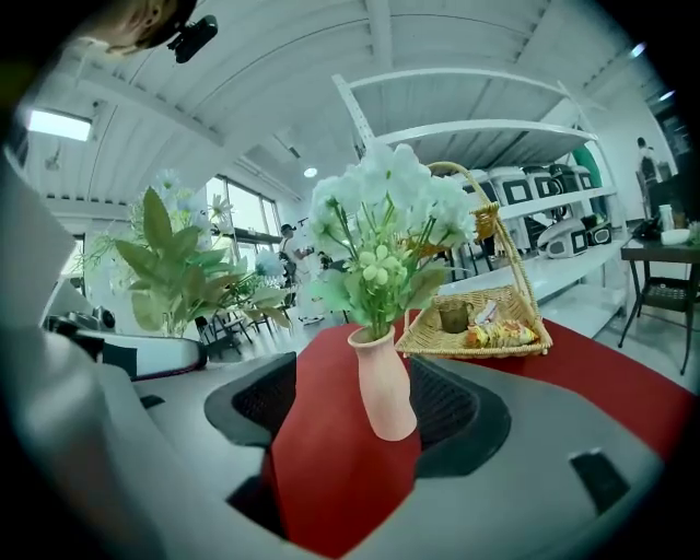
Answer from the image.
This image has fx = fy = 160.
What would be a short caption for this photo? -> Flower vase and wicker basket indoors
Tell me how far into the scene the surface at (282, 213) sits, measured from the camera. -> approx. 628.4 cm
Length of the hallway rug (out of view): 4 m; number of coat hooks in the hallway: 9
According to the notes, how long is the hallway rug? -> 4 m
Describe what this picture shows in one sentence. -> A fisheye view of a bright workshop-like room shows artificial-looking flowers in a vase and a wicker basket of small items on a red and grey surface, with white shelving behind.
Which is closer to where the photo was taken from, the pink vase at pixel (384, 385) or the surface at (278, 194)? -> the pink vase at pixel (384, 385)
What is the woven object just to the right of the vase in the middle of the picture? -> It is a wicker basket with a tall handle.
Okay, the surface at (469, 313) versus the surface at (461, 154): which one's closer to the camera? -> the surface at (469, 313)
